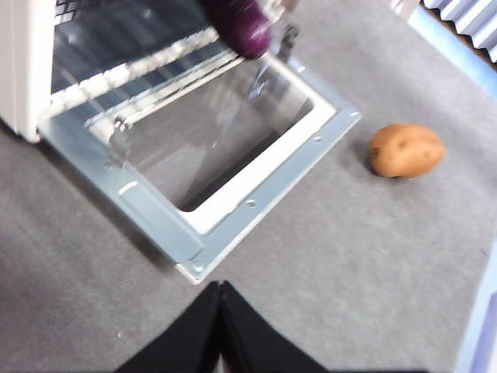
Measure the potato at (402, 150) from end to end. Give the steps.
Actual span ~ 8.7 cm
Opposite edges: (369, 150), (444, 150)
Span in pixels = 444 - 369 = 75 px
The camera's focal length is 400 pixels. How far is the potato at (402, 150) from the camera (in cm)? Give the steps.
Depth = focal length * actual span / span in pixels = 400 * 8.7 / 75 = 46.4 cm
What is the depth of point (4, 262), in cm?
27.7
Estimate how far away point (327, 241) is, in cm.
40.0
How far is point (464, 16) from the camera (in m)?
2.742
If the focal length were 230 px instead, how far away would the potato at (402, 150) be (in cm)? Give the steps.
Depth = focal length * actual span / span in pixels = 230 * 8.7 / 75 = 26.7 cm
